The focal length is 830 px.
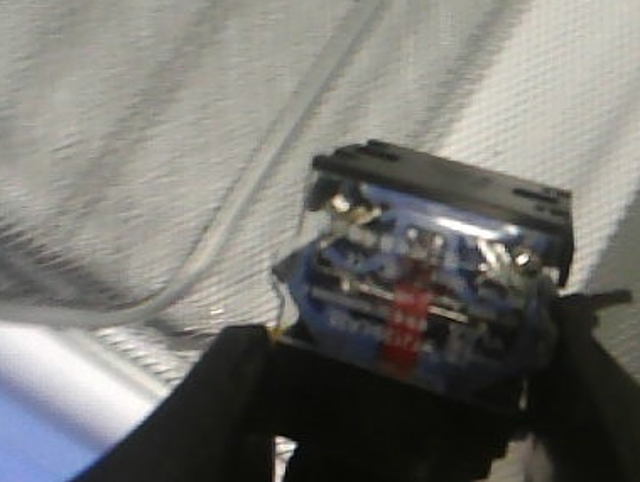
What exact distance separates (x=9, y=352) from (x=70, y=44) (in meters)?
0.14

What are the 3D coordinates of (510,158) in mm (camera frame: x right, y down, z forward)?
(83, -36, 355)

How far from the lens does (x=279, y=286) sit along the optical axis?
4.73 inches

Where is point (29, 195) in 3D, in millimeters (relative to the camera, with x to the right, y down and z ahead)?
(-124, -20, 371)

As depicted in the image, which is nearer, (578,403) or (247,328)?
(578,403)

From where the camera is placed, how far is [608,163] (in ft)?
1.15

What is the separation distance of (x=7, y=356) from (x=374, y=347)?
0.30 meters

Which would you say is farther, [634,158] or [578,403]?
[634,158]

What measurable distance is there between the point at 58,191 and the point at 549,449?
306 mm

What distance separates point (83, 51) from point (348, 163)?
0.29 meters

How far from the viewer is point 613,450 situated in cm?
8.1

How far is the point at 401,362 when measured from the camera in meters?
0.11

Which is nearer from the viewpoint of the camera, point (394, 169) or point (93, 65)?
point (394, 169)

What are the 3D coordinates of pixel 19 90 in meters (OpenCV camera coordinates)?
(-0.131, -0.066, 0.377)

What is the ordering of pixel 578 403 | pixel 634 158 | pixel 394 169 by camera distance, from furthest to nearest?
pixel 634 158 > pixel 394 169 > pixel 578 403

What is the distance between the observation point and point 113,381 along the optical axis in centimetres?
37.3

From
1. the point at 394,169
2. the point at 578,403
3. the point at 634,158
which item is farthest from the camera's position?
the point at 634,158

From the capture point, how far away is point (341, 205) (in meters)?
0.11

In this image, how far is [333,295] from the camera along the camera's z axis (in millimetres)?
114

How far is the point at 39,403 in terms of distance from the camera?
375 mm

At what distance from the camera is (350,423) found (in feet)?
0.37
